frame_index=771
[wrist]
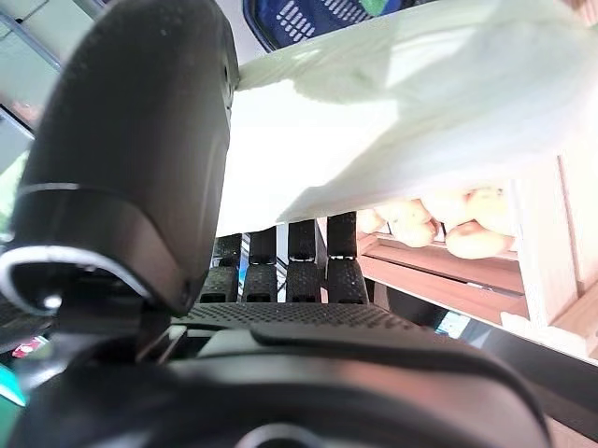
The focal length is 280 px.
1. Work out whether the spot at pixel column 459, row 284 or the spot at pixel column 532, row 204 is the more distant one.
The spot at pixel column 459, row 284.
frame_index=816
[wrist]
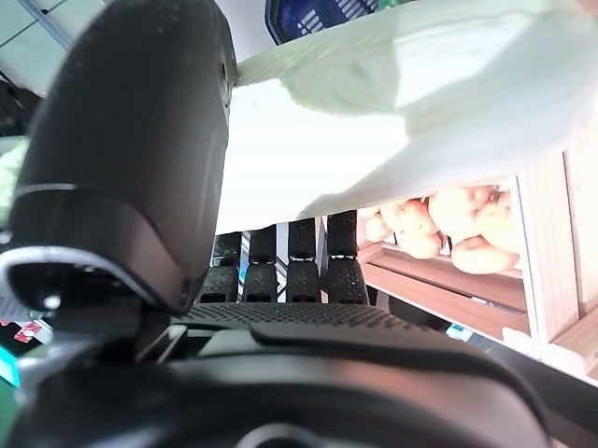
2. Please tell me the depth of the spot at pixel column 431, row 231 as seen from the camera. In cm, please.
50.7cm.
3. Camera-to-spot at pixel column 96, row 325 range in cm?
4.6cm.
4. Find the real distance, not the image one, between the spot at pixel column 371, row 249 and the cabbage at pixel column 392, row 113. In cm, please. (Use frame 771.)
60.0cm.
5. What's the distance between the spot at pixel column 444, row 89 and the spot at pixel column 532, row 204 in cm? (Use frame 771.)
26.7cm.
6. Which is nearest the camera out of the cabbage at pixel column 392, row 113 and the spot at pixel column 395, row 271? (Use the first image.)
The cabbage at pixel column 392, row 113.
